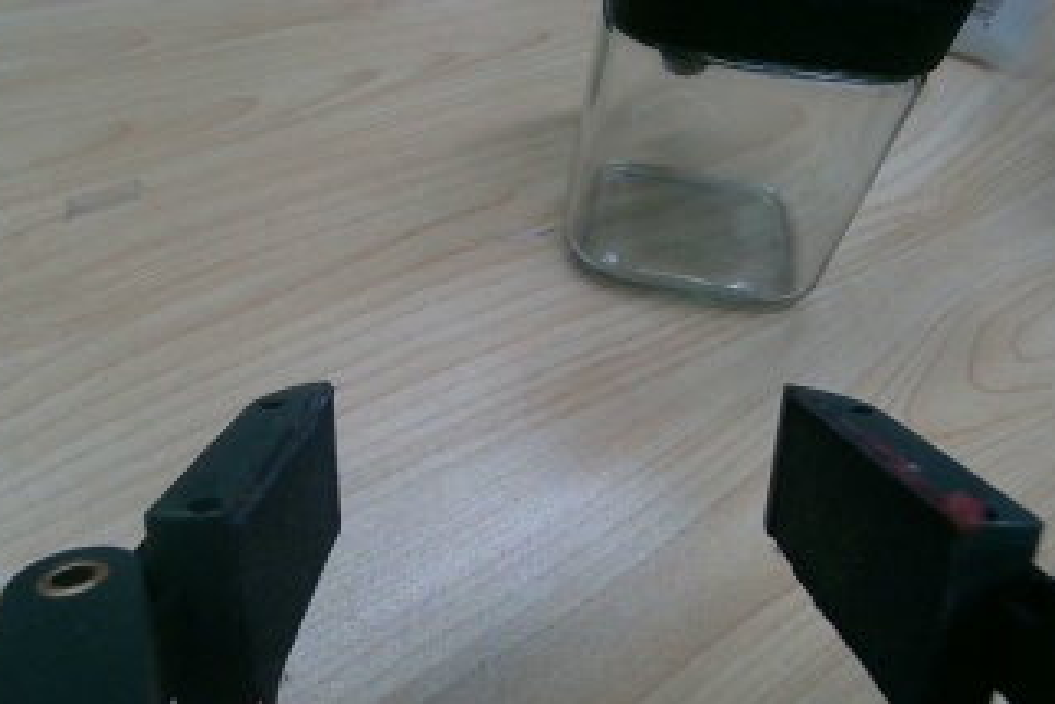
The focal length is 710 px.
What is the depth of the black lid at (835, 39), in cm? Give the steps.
True span ≈ 6.6 cm
Edges: (640, 39), (951, 39)
Span in pixels = 951 − 640 = 311 px
Depth = focal length × true span / span in pixels = 710 × 6.6 / 311 = 15.1 cm
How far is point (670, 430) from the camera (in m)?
0.166
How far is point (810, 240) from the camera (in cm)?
18.5
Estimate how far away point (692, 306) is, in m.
0.197
